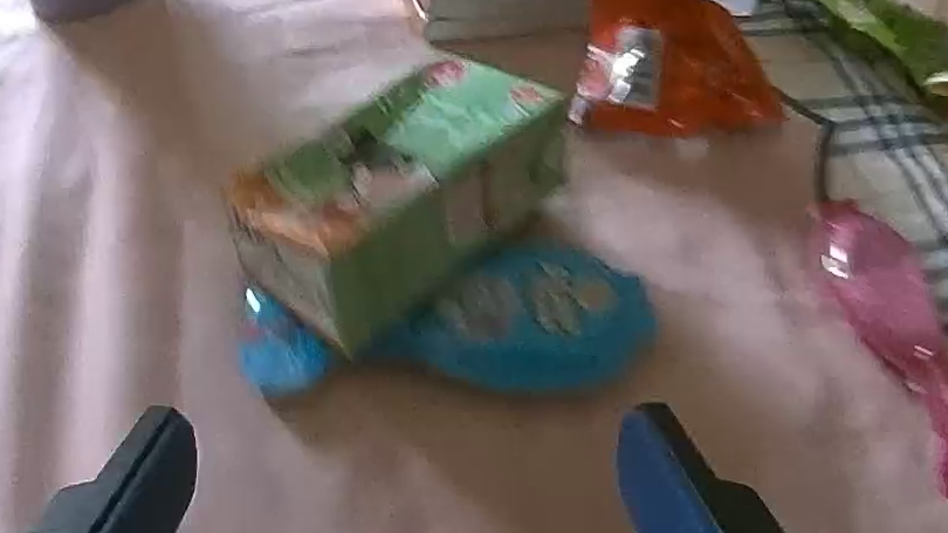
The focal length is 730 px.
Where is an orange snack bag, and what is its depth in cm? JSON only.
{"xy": [655, 54], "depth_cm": 22.4}
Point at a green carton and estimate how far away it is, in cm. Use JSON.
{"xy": [398, 192], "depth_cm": 16.5}
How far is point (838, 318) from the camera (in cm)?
18.8
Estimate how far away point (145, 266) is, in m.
0.196
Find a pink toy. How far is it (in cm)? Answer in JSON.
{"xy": [905, 336], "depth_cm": 17.2}
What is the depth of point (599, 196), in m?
0.217
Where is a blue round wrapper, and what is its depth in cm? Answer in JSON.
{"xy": [517, 321], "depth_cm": 17.4}
